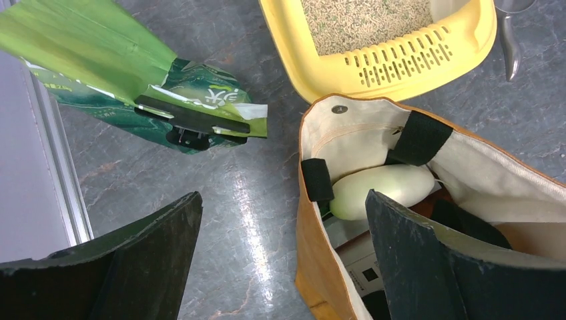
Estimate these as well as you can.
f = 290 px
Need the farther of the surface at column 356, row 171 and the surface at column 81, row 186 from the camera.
surface at column 81, row 186
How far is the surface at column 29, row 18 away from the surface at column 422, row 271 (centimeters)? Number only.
32.8
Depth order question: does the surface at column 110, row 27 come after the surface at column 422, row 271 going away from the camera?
Yes
